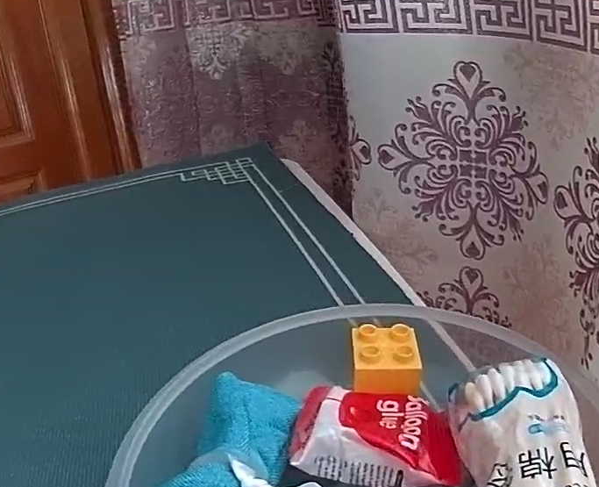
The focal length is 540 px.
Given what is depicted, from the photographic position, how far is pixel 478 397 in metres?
0.194

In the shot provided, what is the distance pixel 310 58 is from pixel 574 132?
0.381 m

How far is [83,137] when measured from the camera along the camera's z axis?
93.3 centimetres

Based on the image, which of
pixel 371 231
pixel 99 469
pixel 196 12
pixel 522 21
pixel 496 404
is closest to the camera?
pixel 496 404

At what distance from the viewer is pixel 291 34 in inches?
23.50

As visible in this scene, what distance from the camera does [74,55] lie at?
875 mm

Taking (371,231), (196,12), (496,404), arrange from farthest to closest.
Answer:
(196,12) > (371,231) > (496,404)

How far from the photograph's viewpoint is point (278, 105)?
0.638m

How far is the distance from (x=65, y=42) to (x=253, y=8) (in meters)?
0.466

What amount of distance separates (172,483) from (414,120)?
0.311 meters

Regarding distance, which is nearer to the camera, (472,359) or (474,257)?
(472,359)

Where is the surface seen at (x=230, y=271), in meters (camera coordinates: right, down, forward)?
(-0.052, 0.021, 0.402)

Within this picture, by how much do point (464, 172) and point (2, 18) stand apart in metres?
0.829

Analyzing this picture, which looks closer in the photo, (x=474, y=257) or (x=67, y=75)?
(x=474, y=257)

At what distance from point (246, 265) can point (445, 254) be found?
0.522 ft

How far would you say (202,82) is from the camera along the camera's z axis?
0.608m

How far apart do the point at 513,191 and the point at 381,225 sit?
0.117 meters

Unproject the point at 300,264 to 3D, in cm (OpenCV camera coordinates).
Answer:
(0.1, 1.6, 40.7)

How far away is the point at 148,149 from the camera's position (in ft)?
2.075

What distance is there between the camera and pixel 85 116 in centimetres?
92.1

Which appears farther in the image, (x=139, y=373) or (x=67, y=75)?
(x=67, y=75)

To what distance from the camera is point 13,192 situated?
91.7cm

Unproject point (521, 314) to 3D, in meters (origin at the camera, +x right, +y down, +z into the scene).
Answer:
(0.170, 0.046, 0.382)
